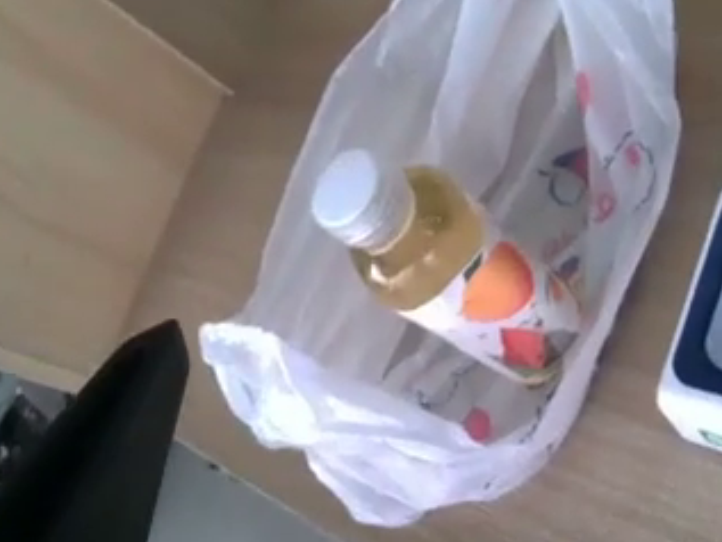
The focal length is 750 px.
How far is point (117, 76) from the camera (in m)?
0.720
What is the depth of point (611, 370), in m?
0.441
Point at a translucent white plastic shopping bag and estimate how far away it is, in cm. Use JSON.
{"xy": [504, 83], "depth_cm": 51.8}
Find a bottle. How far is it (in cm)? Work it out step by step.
Location: (445, 272)
Edge pixels: (400, 313), (489, 218)
Span in the image = sqrt((489 - 400)**2 + (313 - 218)**2) = 130 px
True span ~ 6.2 cm
Distance from the camera = focal length * true span / span in the image = 750 * 6.2 / 130 = 35.8 cm
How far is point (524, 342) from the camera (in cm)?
40.4
